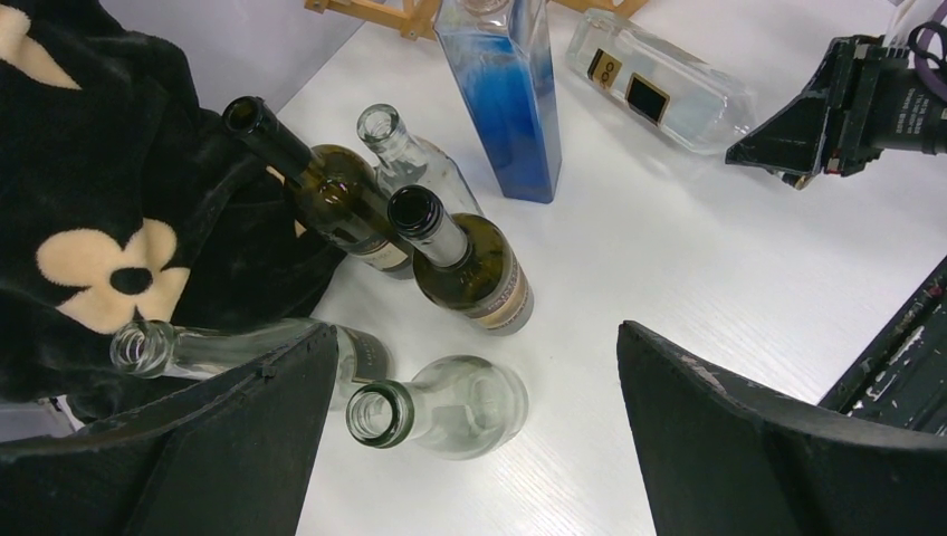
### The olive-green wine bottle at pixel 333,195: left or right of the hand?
left

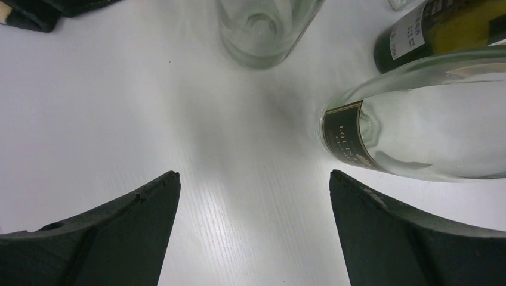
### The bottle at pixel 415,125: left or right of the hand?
right

